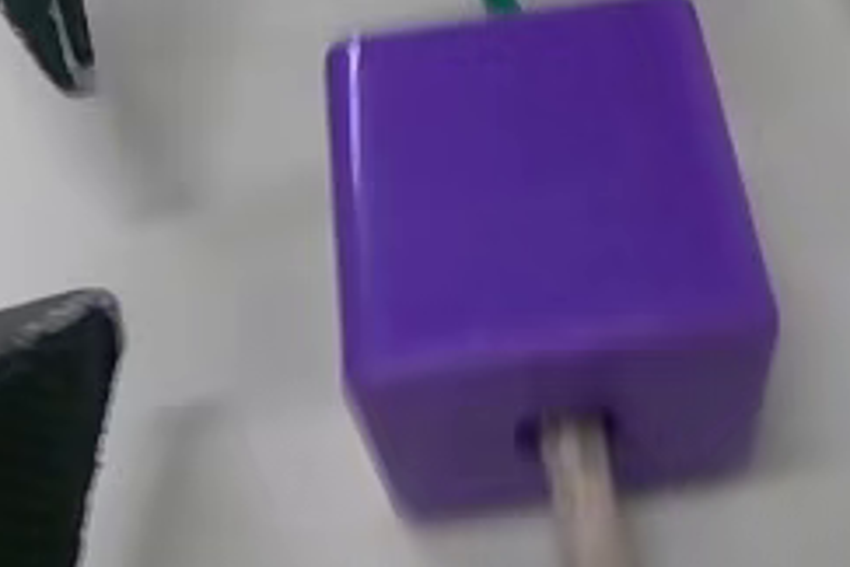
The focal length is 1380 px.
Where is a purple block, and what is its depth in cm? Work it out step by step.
Position in the image: (547, 253)
Edges: (339, 282), (748, 225)
Span in pixels = sqrt((748 - 339)^2 + (282 - 225)^2) = 413 px
Real span: about 2.8 cm
Depth = focal length * real span / span in pixels = 1380 * 2.8 / 413 = 9.4 cm
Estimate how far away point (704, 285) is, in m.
0.090
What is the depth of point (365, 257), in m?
0.094
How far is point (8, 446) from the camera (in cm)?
7.9
